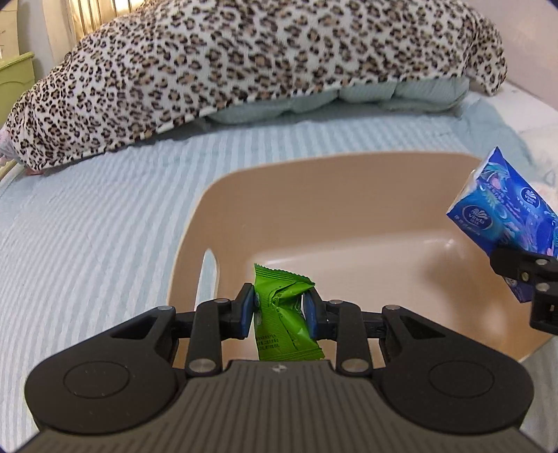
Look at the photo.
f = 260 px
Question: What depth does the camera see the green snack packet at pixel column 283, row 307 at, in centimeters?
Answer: 12.2cm

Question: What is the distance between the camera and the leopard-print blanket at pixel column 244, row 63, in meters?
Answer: 0.421m

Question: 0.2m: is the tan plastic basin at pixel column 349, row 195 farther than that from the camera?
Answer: yep

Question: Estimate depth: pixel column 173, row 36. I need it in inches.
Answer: 14.8in

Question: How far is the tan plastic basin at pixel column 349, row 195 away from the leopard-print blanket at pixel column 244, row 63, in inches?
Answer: 13.9in

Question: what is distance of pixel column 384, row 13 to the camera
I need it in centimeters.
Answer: 36.3cm

